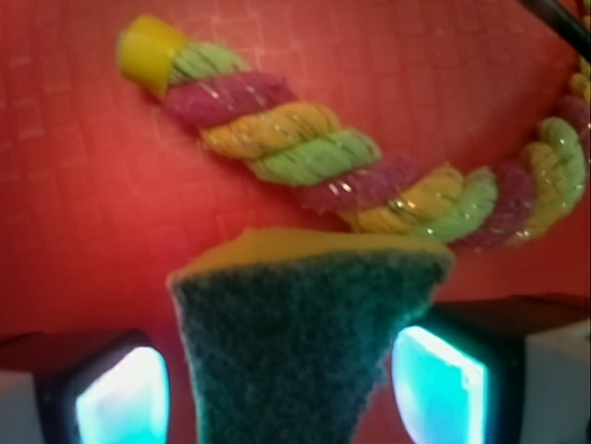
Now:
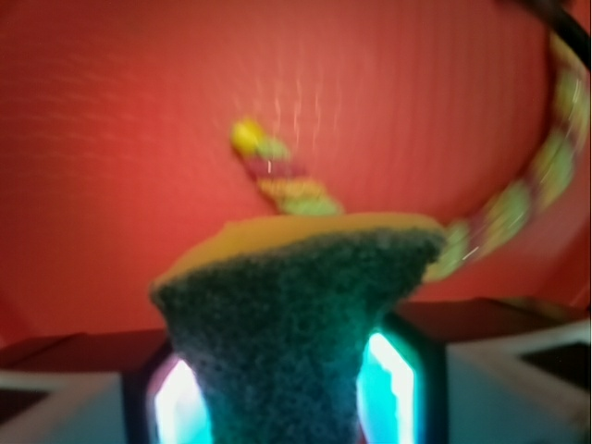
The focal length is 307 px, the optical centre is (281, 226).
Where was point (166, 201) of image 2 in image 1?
[67, 194]
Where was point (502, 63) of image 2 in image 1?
out of view
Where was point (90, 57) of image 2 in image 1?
out of view
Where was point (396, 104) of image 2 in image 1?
out of view
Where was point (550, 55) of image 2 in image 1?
out of view
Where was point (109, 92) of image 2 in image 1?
out of view
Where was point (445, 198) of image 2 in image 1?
[526, 88]
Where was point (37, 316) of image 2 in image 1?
out of view
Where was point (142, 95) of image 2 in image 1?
out of view
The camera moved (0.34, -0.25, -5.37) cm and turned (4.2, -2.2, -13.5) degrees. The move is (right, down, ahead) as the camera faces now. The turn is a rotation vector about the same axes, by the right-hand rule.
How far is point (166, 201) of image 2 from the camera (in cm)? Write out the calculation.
Same point in image 1: (67, 194)
Lens distortion: too large to triangulate
Depth ≈ 12.0 cm
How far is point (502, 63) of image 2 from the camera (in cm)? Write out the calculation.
Same point in image 1: out of view, so can't triangulate
Depth ≈ 11.9 cm
